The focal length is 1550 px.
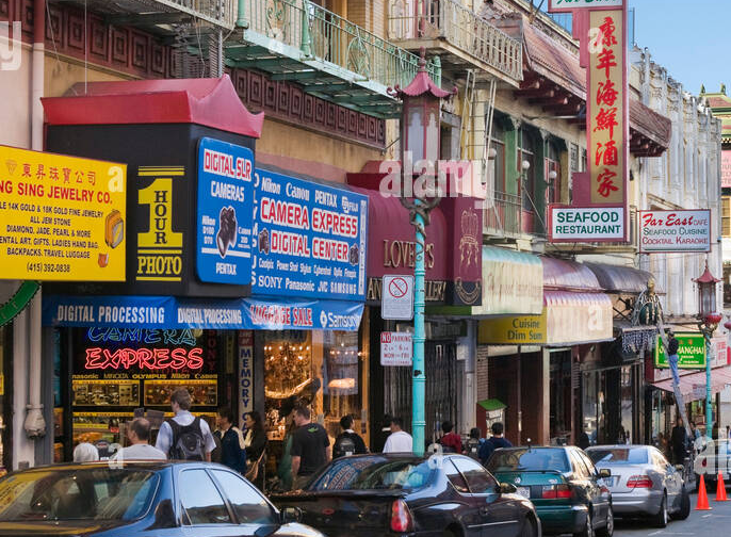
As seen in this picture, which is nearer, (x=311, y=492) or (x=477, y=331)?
(x=311, y=492)

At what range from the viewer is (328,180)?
26.5 metres

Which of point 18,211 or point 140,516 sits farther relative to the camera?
point 18,211

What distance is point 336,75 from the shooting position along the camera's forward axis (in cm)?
2426

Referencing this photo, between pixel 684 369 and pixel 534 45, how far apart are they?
21.0 metres

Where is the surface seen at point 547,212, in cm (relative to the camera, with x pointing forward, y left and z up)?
(3694, -436, 134)

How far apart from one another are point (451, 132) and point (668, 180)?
933 inches

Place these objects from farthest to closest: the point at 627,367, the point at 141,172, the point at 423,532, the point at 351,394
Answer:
the point at 627,367 > the point at 351,394 > the point at 141,172 > the point at 423,532

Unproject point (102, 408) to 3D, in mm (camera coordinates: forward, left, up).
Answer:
(20434, 3423, -1827)

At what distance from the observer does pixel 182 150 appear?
18074 millimetres

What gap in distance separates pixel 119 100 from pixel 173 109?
0.64 metres

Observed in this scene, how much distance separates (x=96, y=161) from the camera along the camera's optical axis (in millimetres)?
17493

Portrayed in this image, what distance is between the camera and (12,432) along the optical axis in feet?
59.0

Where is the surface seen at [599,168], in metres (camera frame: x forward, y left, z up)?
(36.18, -5.50, 2.34)

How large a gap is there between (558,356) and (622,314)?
533cm

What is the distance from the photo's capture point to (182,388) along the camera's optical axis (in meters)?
18.1

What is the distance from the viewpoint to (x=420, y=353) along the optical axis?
2115 cm

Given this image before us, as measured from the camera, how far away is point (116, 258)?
1787cm

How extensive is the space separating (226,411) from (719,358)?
39.1m

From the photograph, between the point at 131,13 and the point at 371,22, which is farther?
the point at 371,22

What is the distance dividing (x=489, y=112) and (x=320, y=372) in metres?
9.22

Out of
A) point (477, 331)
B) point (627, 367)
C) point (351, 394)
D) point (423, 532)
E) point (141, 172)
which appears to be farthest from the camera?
point (627, 367)

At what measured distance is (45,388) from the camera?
18.5 metres
